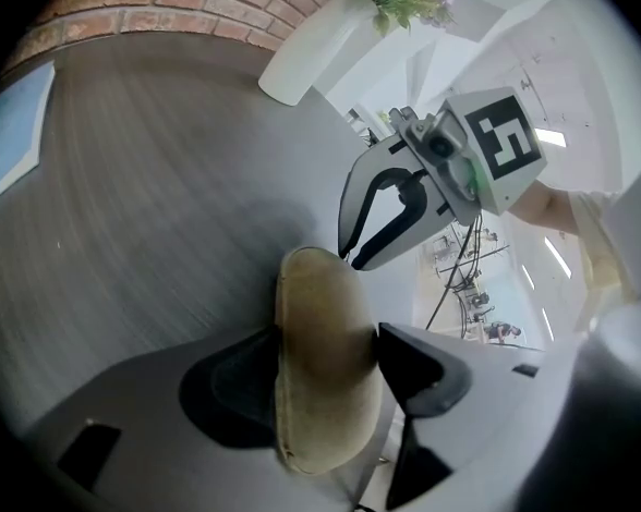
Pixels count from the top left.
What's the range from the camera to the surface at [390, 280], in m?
About 0.266 m from the camera.
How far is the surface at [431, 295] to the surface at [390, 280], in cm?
I'd say 369.8 cm.
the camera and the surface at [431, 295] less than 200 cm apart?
No.
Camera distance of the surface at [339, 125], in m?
Close to 0.370 m.
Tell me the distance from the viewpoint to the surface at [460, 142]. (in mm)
Depth: 82 mm.
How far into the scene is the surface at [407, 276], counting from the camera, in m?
I'd say 0.319 m.
